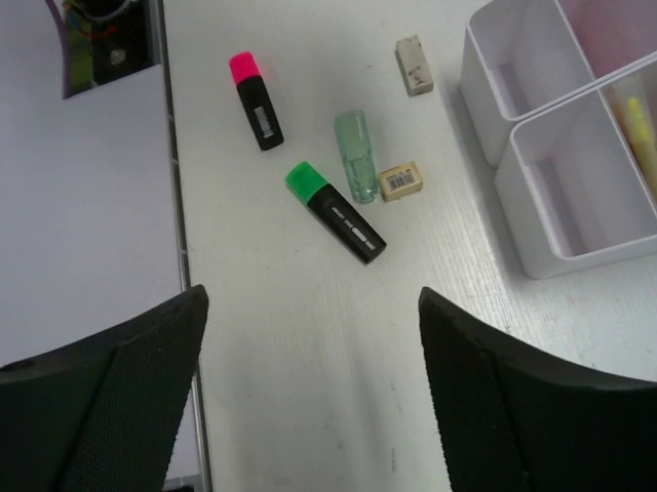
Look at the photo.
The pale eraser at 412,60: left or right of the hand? Right!
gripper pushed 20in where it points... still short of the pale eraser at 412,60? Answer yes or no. no
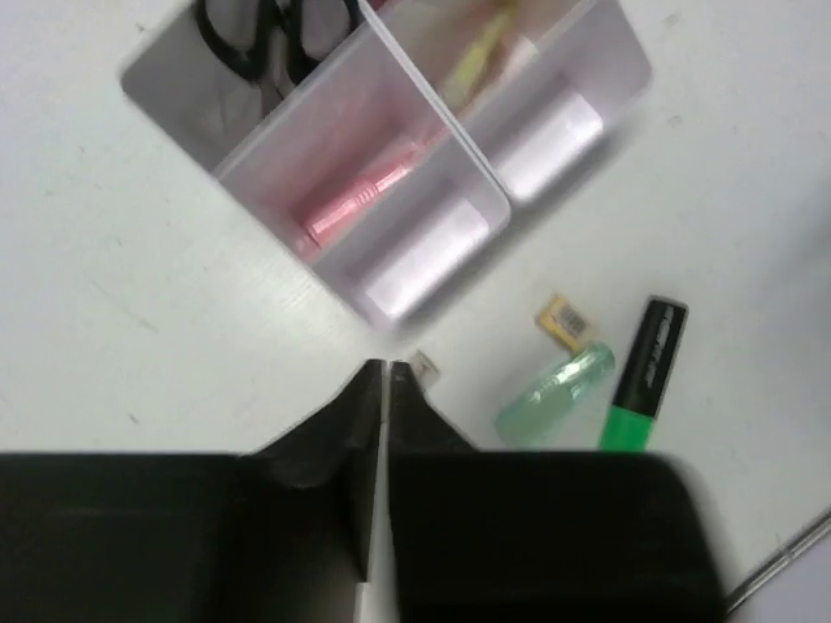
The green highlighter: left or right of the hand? Right!
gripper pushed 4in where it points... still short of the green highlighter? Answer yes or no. no
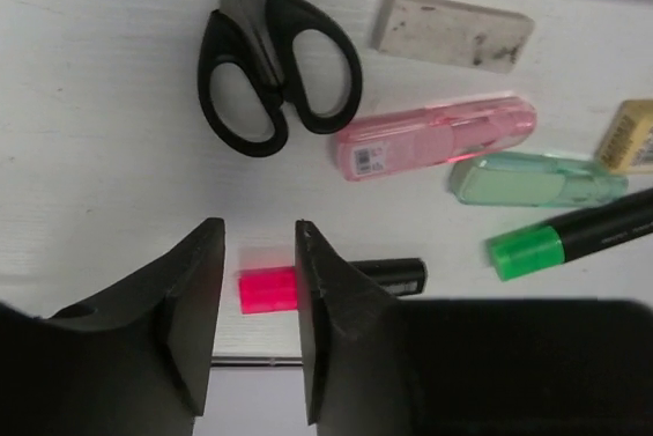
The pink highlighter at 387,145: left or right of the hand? Right!
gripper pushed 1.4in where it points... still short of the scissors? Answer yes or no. yes
